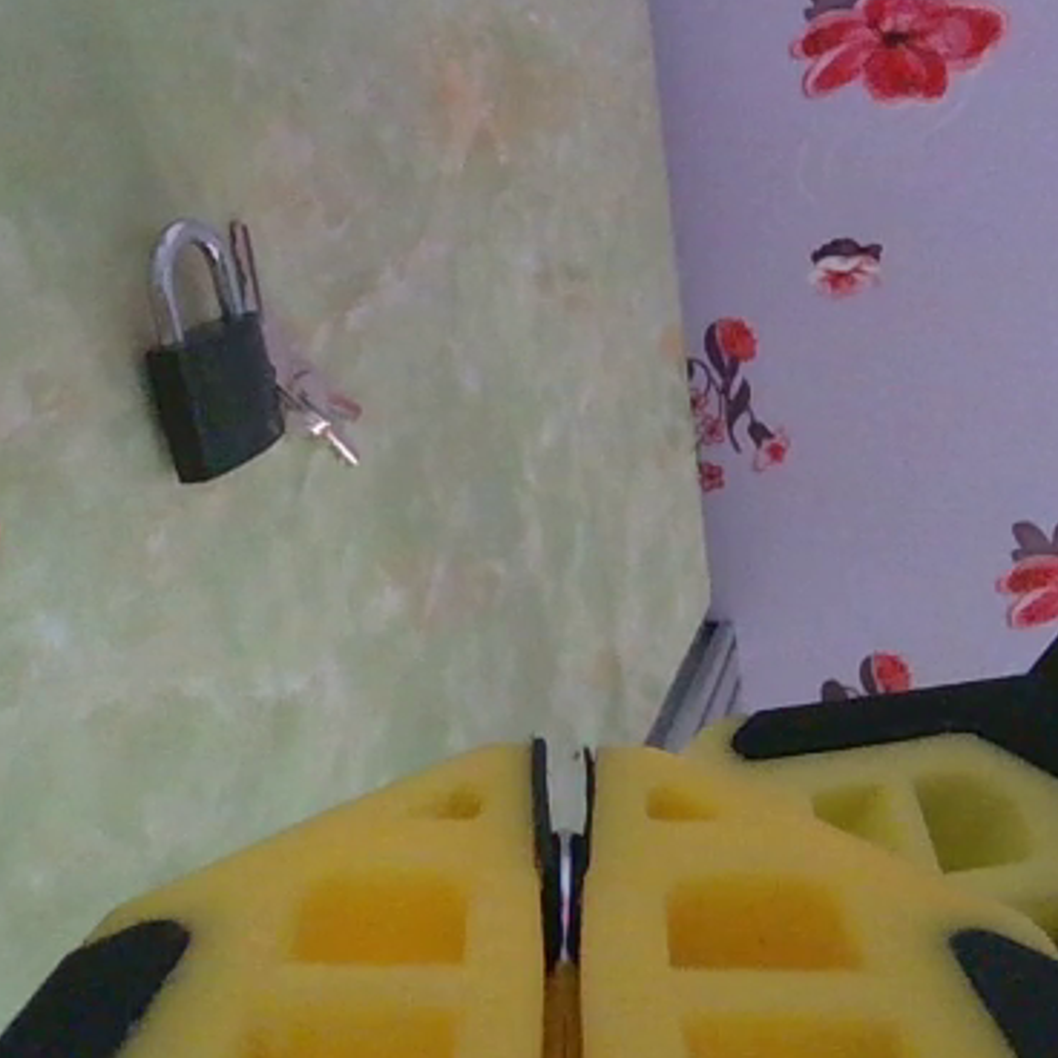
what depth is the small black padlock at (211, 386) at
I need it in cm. 22.8 centimeters
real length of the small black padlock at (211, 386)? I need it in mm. 51 millimeters
